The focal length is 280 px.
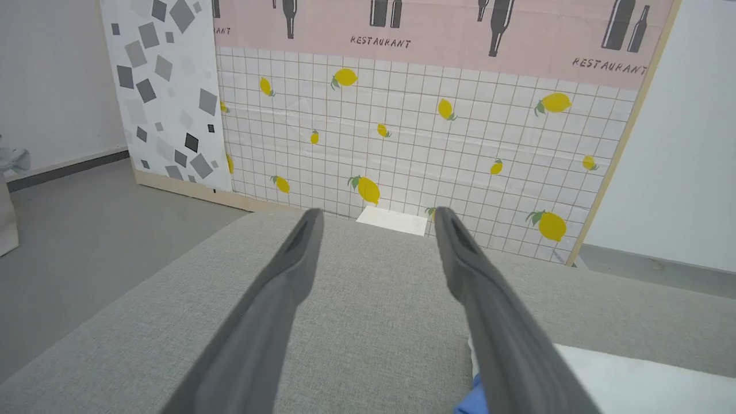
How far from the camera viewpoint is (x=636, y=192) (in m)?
0.93

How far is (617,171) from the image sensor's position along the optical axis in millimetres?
919

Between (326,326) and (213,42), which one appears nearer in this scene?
(326,326)

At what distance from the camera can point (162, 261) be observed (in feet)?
2.99

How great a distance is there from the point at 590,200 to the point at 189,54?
1.39 metres

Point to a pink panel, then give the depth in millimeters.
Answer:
[380, 42], 806 millimeters

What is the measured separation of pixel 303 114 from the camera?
0.96 metres

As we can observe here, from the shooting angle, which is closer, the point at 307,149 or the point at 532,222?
the point at 532,222

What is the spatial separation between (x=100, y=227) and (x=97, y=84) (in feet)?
2.88

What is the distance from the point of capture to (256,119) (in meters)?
1.02

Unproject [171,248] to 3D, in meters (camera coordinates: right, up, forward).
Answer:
(-0.685, -0.185, 0.977)

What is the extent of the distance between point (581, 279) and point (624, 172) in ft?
2.63

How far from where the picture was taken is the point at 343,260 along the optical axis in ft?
1.26

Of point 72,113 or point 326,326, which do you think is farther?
point 72,113

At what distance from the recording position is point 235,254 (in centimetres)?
38.1

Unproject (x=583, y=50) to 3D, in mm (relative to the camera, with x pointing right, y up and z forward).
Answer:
(548, 366, 688)

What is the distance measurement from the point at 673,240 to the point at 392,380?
1293 mm

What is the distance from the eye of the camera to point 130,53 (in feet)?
3.42
